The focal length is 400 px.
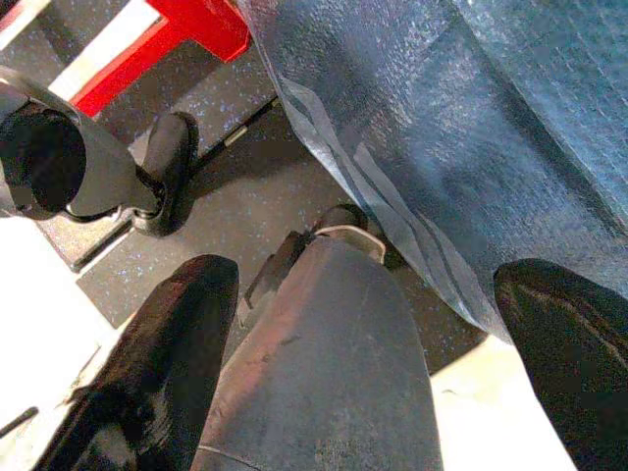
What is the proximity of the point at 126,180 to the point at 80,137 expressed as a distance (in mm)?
117

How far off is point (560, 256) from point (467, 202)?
0.129 feet

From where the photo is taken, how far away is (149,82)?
609 millimetres

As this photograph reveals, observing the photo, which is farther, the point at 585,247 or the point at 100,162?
the point at 100,162

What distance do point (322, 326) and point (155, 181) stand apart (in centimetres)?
51.6

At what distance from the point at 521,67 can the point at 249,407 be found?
0.105 meters

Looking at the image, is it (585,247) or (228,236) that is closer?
(585,247)

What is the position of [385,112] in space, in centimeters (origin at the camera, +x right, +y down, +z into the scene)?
(3.1, -5.2, 17.3)

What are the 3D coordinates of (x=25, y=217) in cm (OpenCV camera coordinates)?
(-20.5, -1.0, 28.1)

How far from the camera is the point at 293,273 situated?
0.609ft

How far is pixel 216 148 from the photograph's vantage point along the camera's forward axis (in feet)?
2.016

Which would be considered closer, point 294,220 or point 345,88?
point 345,88

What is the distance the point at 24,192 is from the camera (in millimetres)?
270

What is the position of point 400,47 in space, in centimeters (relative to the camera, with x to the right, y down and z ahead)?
(3.1, -6.6, 14.2)

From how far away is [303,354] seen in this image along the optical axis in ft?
0.376

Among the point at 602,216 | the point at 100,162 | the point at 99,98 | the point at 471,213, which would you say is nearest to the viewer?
the point at 602,216

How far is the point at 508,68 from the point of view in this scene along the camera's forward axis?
9.8cm

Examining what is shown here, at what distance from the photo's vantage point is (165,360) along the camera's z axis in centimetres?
6.2

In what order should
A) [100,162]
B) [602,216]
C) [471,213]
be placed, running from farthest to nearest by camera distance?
[100,162] → [471,213] → [602,216]

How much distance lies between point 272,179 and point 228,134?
0.096 meters

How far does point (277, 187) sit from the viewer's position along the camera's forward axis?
0.609m

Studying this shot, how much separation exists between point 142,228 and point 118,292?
5.53 inches

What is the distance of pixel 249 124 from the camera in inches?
23.79
